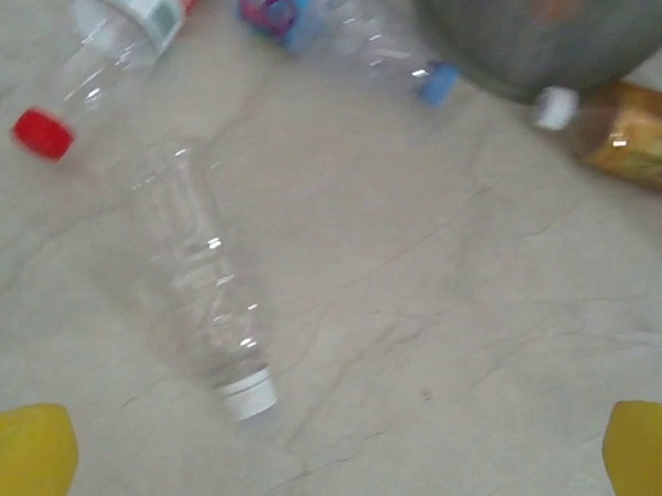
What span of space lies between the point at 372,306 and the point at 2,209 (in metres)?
0.251

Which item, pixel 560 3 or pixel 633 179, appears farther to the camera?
pixel 633 179

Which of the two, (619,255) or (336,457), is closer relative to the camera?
(336,457)

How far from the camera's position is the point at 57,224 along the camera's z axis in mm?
344

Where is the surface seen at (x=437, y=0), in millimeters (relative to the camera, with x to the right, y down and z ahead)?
(83, -193, 404)

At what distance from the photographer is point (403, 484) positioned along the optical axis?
0.323 m

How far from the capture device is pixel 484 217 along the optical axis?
0.392 m

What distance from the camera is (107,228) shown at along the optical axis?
348 millimetres

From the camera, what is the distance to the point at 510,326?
0.367 meters

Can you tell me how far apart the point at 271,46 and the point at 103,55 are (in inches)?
5.12

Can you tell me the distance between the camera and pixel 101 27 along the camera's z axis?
33.6cm

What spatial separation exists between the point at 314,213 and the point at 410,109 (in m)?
0.120

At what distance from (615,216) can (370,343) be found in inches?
8.79

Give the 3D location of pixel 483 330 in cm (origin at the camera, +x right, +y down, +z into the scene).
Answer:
(10.4, 5.6, 36.2)

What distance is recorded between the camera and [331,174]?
385 millimetres

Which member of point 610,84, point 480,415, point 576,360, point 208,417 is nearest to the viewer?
point 208,417

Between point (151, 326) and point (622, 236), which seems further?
point (622, 236)

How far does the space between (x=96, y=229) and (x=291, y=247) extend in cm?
12.9

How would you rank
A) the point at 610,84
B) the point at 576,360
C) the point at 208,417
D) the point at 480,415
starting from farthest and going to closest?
the point at 610,84, the point at 576,360, the point at 480,415, the point at 208,417

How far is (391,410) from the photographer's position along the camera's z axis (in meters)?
0.337

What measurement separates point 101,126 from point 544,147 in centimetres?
33.7

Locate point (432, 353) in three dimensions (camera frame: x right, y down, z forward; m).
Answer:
(0.067, 0.070, 0.352)

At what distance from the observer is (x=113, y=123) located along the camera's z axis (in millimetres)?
373
